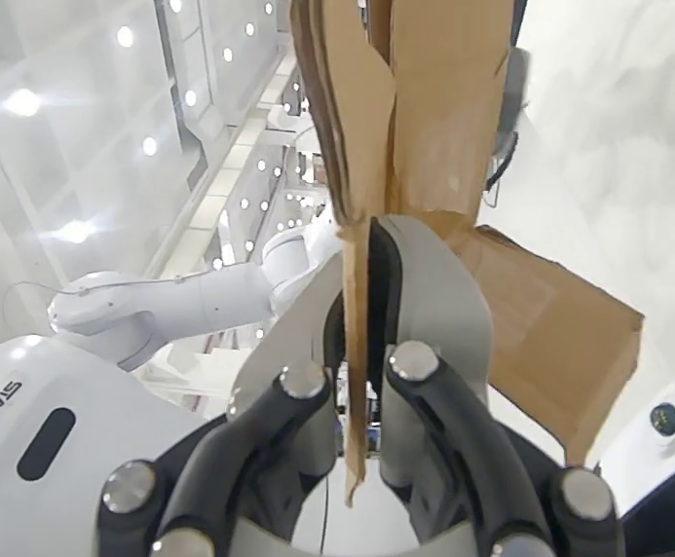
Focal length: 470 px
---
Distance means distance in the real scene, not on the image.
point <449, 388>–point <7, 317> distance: 5.49 meters.
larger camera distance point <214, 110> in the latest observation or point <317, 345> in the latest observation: Point <214, 110> in the latest observation.
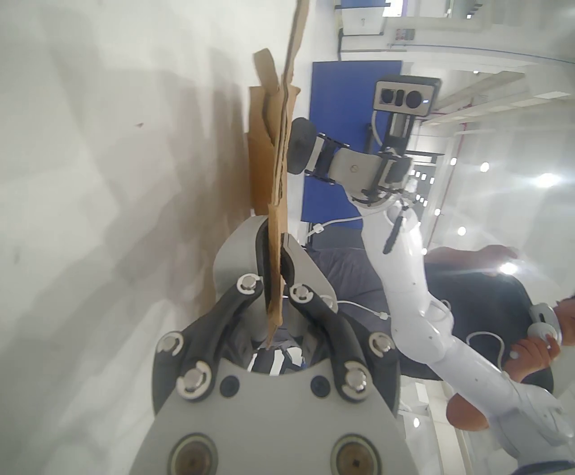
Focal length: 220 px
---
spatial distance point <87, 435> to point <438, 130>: 7.88 meters.
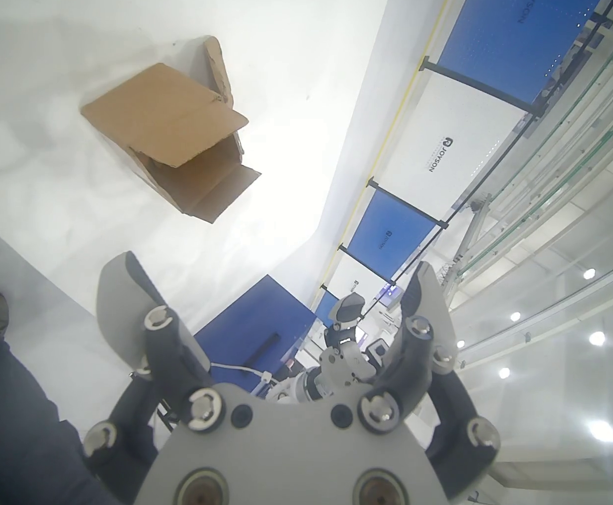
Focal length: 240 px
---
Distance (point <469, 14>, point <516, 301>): 4.77 meters.
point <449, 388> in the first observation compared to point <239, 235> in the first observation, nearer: Point <449, 388> in the first observation.
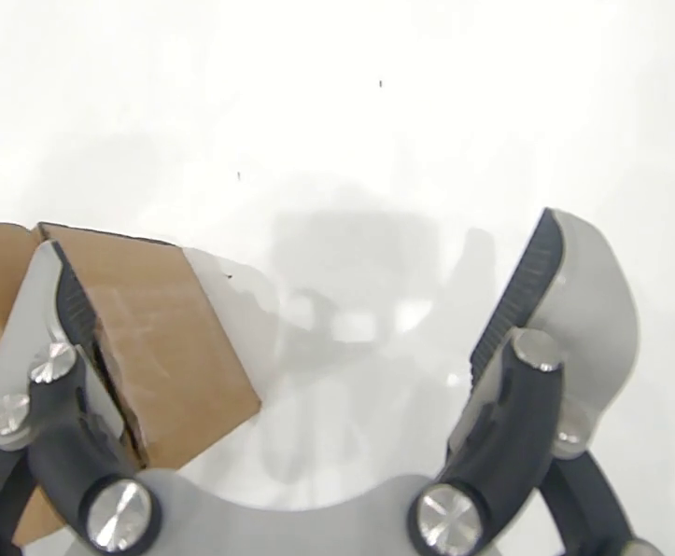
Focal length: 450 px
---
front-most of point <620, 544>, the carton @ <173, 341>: Point <620, 544>.
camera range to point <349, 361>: 0.19 meters.
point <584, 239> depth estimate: 0.09 meters.
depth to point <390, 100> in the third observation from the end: 0.24 meters.
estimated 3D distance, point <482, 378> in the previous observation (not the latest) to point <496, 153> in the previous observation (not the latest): 4.44 meters.
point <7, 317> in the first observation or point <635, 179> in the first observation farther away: Point <7, 317> in the first observation.
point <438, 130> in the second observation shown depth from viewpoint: 5.76 meters.
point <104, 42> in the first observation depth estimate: 4.94 meters.
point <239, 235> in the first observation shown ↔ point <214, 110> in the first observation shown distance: 1.81 meters.
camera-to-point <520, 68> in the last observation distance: 0.19 meters.
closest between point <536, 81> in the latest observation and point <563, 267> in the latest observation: Point <563, 267> in the latest observation.
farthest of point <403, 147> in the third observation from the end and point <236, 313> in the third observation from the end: Point <403, 147> in the third observation from the end.
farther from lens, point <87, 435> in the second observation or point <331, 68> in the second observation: Point <331, 68> in the second observation.
